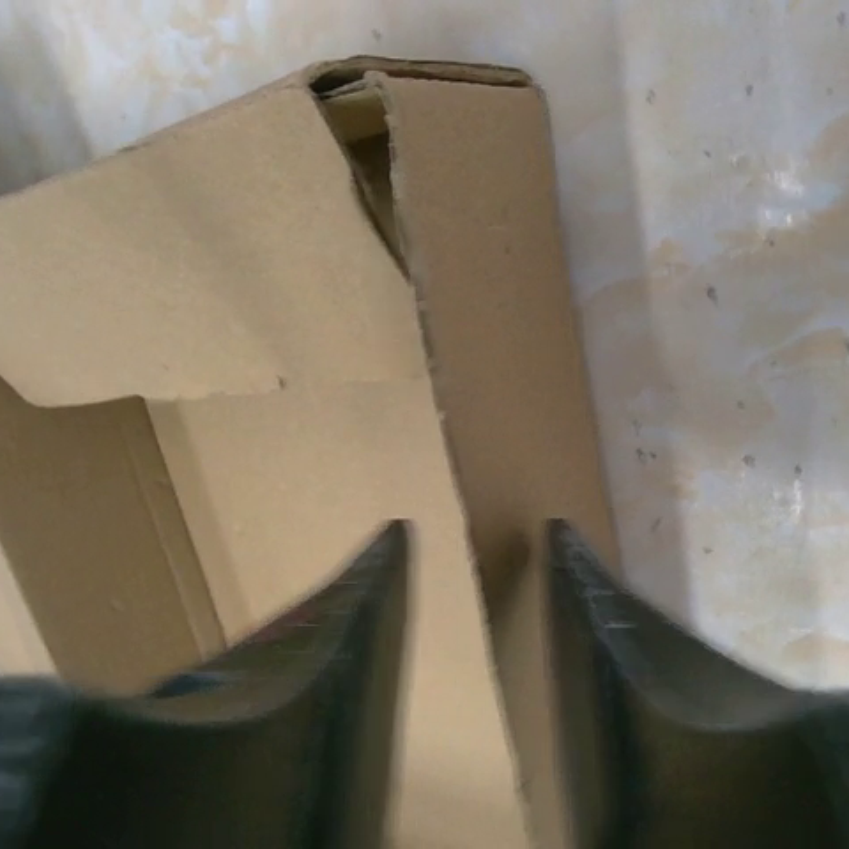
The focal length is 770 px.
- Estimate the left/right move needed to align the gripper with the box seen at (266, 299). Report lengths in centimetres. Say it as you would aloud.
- Four centimetres left.
